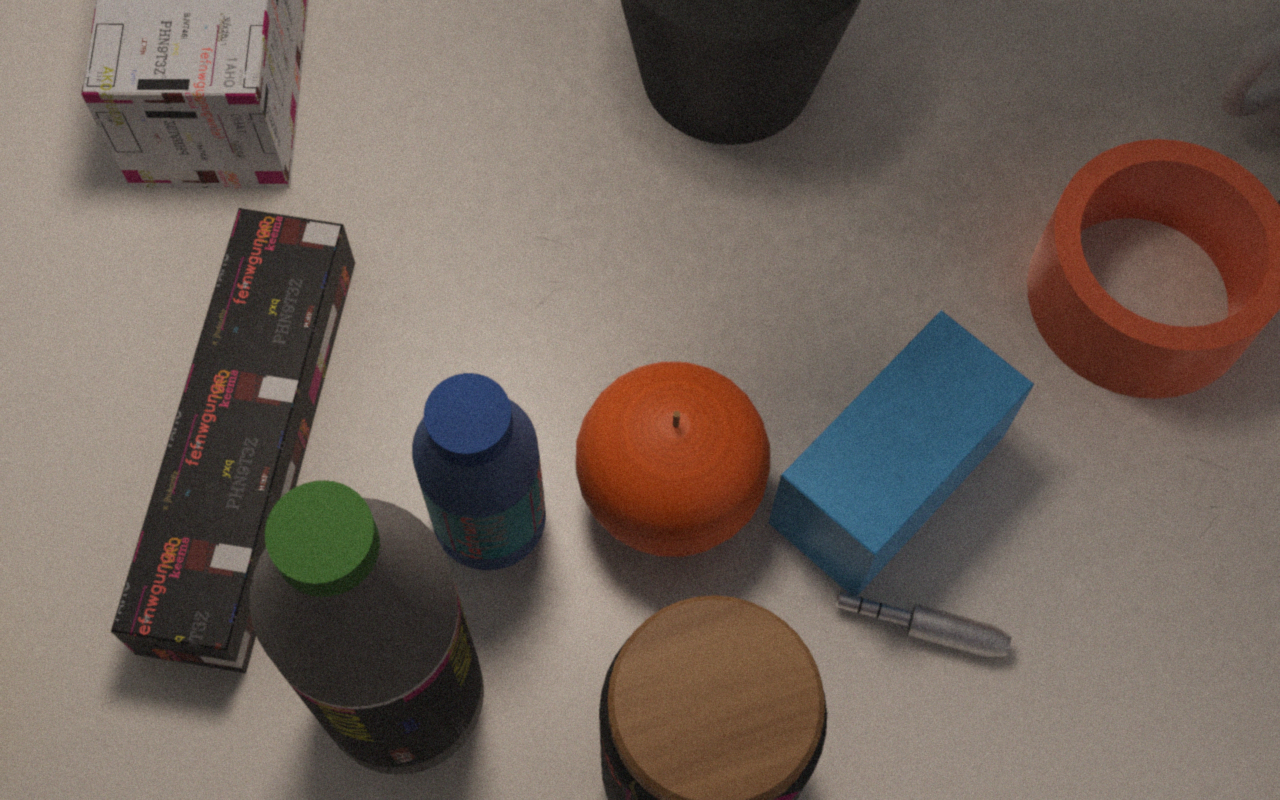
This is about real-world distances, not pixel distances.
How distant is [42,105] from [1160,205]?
49.5cm

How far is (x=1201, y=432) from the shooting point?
679mm

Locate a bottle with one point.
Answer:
(480, 473)

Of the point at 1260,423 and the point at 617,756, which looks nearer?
the point at 617,756

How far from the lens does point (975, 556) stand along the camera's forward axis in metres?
0.656

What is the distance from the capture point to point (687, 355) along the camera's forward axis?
27.15 inches

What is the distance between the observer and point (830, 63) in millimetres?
749

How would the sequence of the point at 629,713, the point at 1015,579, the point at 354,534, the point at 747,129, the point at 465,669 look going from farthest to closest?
the point at 747,129 > the point at 1015,579 > the point at 465,669 > the point at 629,713 > the point at 354,534

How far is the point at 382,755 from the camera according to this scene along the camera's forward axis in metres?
0.584

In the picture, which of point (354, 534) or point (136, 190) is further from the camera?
point (136, 190)

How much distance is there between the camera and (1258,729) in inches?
24.82

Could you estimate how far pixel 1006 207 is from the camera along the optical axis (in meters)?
0.720

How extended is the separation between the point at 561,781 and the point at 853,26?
1.209 feet

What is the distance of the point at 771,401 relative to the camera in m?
0.682

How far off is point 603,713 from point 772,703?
0.057m

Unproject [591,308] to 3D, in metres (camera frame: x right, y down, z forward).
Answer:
(-0.021, -0.039, 0.698)

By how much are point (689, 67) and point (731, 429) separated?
0.157 metres

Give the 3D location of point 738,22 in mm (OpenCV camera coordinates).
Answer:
(38, -146, 634)
